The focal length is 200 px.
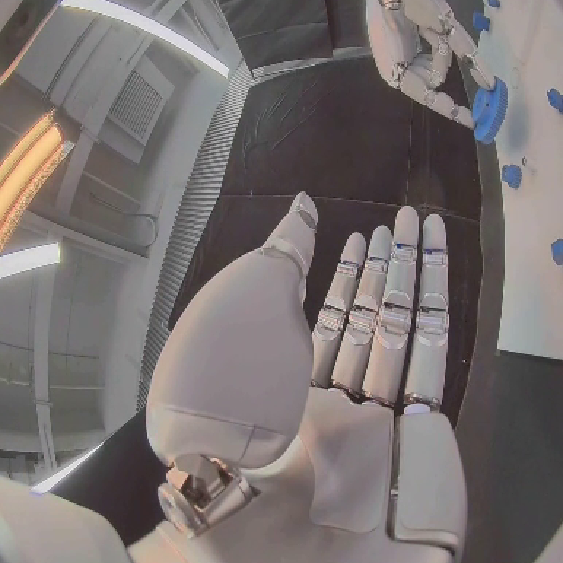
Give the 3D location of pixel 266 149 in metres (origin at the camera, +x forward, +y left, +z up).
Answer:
(0.985, 0.088, 0.580)

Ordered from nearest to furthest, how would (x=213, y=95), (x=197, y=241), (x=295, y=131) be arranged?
(x=295, y=131)
(x=197, y=241)
(x=213, y=95)

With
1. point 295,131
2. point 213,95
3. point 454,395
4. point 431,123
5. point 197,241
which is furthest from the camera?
point 213,95

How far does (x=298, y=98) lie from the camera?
93.4 centimetres

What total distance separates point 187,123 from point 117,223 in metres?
1.021

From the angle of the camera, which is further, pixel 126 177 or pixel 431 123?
pixel 126 177

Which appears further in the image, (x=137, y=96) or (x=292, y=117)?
(x=137, y=96)

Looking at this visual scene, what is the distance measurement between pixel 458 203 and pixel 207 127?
1710mm

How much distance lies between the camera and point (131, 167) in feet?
4.733

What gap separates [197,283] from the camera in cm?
107.3

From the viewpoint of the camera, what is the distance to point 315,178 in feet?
2.663

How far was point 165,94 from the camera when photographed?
1.484 metres

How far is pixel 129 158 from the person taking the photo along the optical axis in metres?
1.389

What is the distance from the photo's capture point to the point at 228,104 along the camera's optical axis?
1.282m

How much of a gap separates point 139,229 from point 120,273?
402 mm

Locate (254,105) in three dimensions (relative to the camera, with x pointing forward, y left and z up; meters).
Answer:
(1.113, 0.190, 0.942)

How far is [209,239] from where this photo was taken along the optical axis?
109.0 cm

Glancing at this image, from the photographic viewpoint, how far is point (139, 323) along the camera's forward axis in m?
1.349

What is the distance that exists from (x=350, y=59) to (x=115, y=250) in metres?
1.978

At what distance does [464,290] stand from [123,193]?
93.55 inches

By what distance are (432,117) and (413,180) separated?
0.962ft

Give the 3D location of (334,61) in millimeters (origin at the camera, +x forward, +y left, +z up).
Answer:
(855, -306, 1037)
